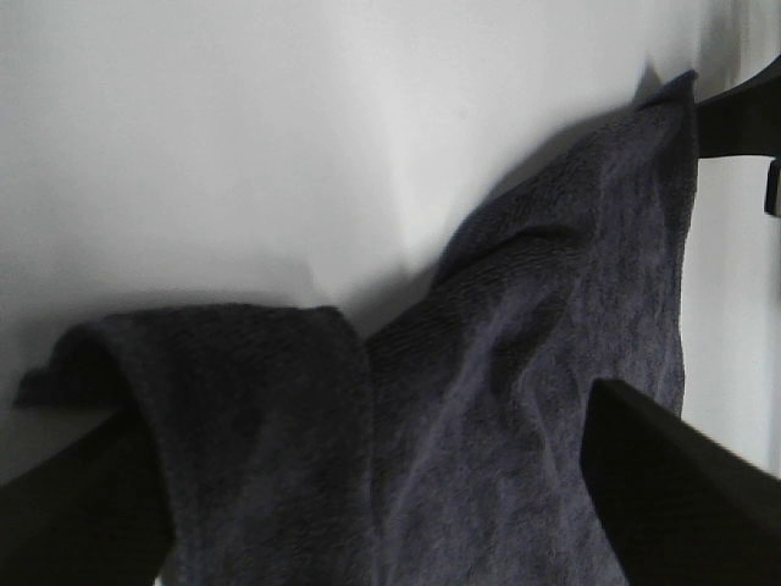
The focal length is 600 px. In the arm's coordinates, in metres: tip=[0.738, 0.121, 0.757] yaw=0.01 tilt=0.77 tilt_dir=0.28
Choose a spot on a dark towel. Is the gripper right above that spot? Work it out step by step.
Dark towel: at (403, 457)
Going straight down, the gripper lands at: (332, 398)
Gap right in the image ≈ 0.027 m
Gap up in the image ≈ -0.024 m
Image right, in the arm's axes = (cos(yaw), sin(yaw)) = (cos(0.01), sin(0.01)) = (1.000, 0.010)
Image up, in the arm's axes = (-sin(yaw), cos(yaw)) = (-0.010, 1.000)
Move = gap right × image right + gap up × image up = 0.027 × (1.000, 0.010) + (-0.024) × (-0.010, 1.000) = (0.027, -0.024) m
Target = tip + move = (0.738, 0.121) + (0.027, -0.024) = (0.765, 0.097) m
Distance to move = √(0.027² + (-0.024)²) = 0.036 m
Lined up (within 0.02 m)? 0.036 ≥ 0.02, so no
